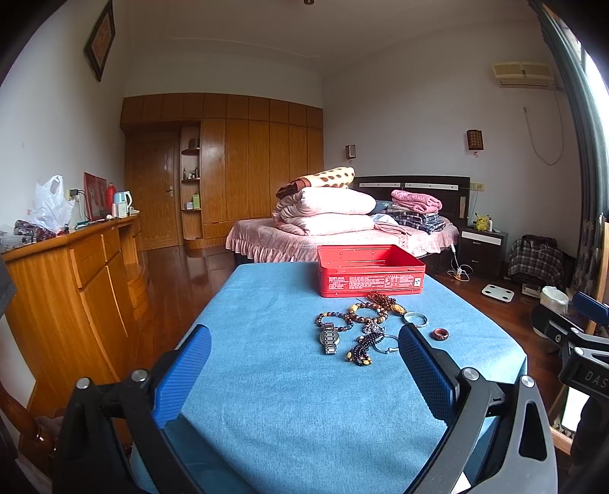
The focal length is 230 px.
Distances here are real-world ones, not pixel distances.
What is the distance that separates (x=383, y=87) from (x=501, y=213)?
251.3 centimetres

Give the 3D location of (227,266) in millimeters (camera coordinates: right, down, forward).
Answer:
(-899, 91, 2633)

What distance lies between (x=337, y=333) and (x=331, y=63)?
15.743 feet

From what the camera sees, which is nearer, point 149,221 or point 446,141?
point 446,141

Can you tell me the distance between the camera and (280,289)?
0.558 m

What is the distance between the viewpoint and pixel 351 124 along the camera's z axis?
3491 millimetres

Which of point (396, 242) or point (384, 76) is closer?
point (396, 242)

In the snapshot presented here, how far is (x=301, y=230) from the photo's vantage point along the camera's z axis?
1537 mm

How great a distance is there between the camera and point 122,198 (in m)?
1.578

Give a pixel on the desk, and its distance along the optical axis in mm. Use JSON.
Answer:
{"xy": [267, 399], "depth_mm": 236}

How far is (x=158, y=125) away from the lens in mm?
2727

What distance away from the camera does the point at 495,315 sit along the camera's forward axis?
122.1 cm

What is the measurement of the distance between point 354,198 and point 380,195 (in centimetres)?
188.1

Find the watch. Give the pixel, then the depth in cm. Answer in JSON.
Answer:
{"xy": [329, 338], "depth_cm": 34.4}

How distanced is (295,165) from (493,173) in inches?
126.66

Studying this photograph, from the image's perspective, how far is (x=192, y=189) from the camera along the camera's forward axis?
11.022 ft

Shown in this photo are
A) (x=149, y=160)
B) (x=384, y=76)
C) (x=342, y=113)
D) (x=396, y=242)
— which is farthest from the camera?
(x=342, y=113)

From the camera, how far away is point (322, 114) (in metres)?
4.015

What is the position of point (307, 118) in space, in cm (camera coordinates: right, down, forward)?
(6.3, -267.5, 387.4)
